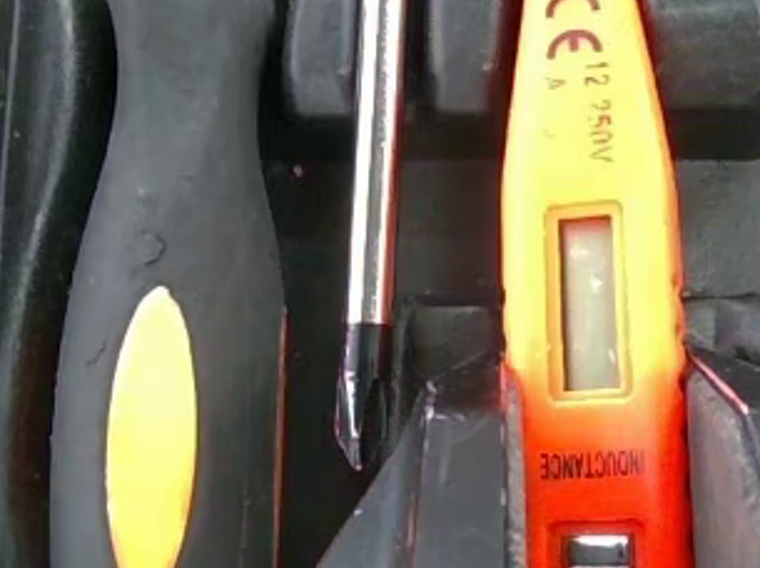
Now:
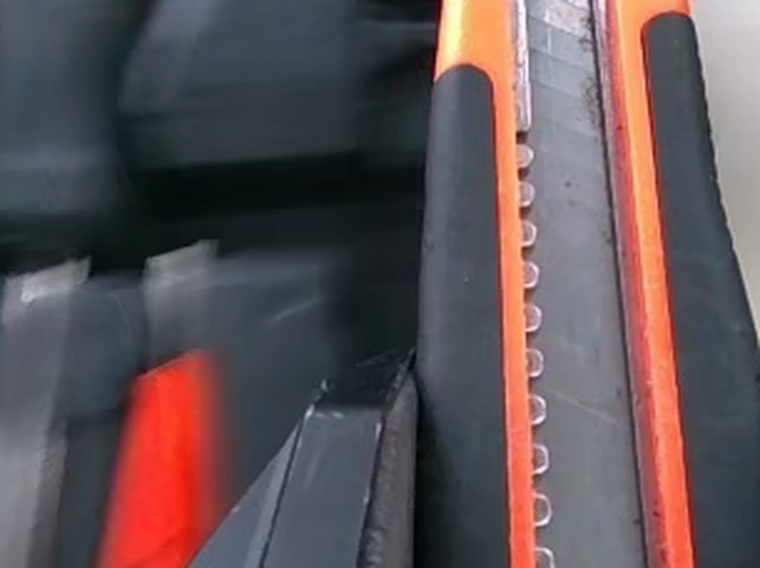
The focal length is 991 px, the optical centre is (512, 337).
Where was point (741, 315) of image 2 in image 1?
on the gripper
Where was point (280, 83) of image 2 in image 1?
out of view
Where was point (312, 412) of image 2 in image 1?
on the gripper
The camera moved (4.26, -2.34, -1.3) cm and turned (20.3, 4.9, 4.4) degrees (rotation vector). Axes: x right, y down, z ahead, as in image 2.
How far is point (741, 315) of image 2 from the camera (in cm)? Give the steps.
Same point in image 1: it moves with the camera, so can't triangulate
Depth ≈ 9.2 cm
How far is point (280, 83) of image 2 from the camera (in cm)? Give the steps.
Same point in image 1: out of view, so can't triangulate
Depth ≈ 15.2 cm
